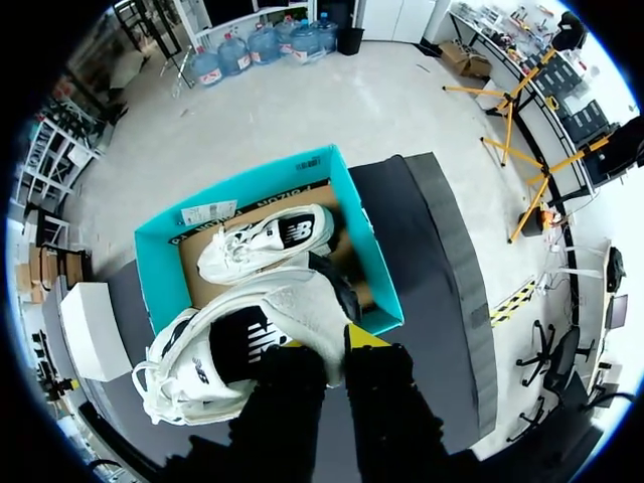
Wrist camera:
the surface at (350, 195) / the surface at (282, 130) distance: 131 centimetres
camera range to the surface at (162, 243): 34 centimetres
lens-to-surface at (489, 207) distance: 131 centimetres
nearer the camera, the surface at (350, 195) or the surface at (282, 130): The surface at (350, 195)
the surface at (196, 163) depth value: 123 centimetres
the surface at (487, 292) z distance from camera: 123 centimetres
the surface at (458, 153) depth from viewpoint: 136 centimetres
